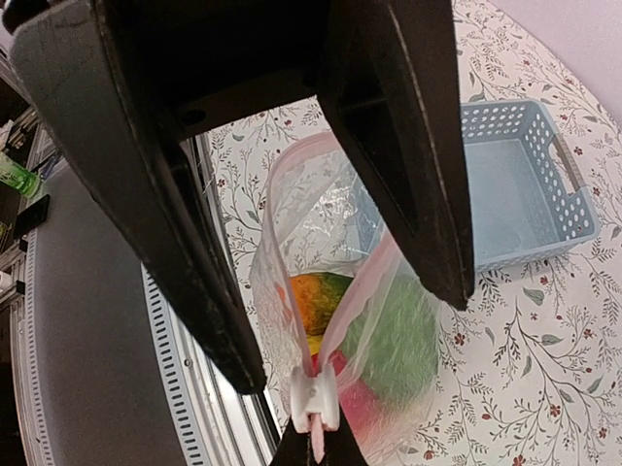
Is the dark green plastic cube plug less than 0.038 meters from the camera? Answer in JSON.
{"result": null}
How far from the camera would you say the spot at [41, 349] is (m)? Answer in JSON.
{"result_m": 0.476}
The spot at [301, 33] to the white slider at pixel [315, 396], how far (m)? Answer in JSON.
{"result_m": 0.095}
